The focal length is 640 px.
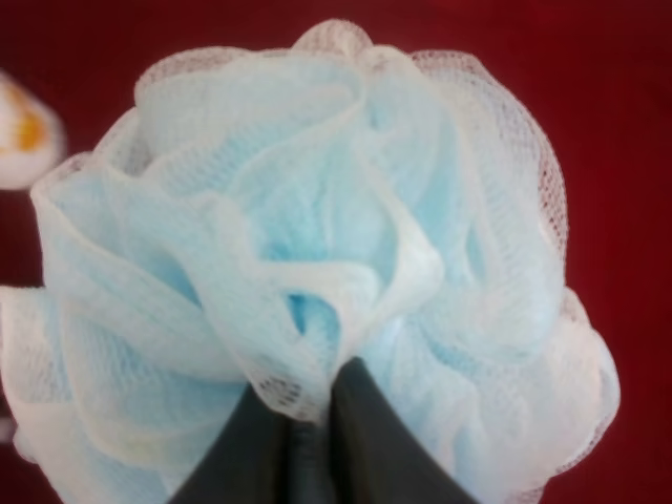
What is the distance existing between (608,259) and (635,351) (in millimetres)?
43

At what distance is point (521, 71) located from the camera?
32.9 centimetres

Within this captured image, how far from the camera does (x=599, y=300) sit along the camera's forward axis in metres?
0.30

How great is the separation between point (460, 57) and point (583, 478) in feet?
0.69

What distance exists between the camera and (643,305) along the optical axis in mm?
297

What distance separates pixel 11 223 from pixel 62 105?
6.9 centimetres

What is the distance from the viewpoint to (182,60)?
340 millimetres

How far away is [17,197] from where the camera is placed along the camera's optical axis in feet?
1.10

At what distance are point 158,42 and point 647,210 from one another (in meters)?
0.27

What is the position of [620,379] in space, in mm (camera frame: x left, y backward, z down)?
(-124, -291, 51)

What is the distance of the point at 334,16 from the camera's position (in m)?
0.35

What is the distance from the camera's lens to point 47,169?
338mm

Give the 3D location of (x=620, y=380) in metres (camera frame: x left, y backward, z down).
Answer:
(-0.124, -0.291, 0.052)

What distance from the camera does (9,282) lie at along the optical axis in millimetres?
327

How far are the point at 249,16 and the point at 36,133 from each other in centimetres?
12.8

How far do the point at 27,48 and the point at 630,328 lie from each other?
0.34 meters

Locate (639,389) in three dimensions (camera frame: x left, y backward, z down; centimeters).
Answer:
(-13.2, -28.9, 5.5)

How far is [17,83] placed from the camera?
35.3 cm
